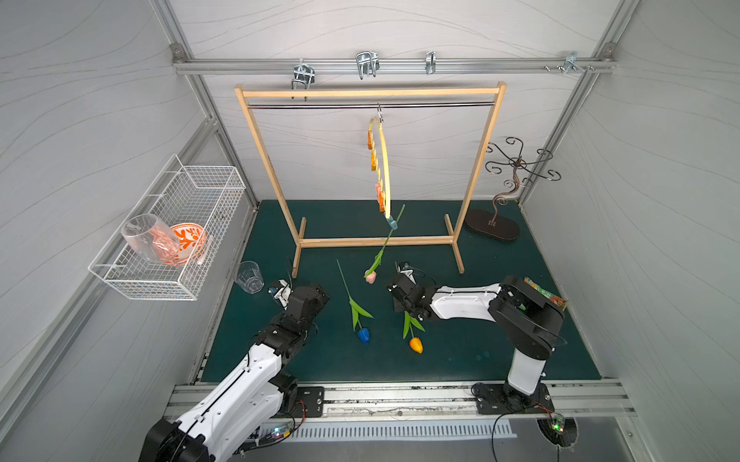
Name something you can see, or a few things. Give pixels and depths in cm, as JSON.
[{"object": "blue tulip flower", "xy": [364, 335], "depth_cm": 83.9}, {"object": "wooden clothes rack", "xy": [451, 240], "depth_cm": 108.1}, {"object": "brown metal mug tree", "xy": [479, 221], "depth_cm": 114.5}, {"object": "clear drinking glass", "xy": [249, 278], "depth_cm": 98.8}, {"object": "white wire basket", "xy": [197, 204], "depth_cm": 78.9}, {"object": "aluminium base rail", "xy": [364, 403], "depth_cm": 76.2}]
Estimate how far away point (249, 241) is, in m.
1.115
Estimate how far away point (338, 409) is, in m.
0.743
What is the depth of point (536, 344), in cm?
47.2
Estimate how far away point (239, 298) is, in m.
0.942
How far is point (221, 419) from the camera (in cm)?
44.4
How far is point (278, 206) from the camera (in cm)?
89.1
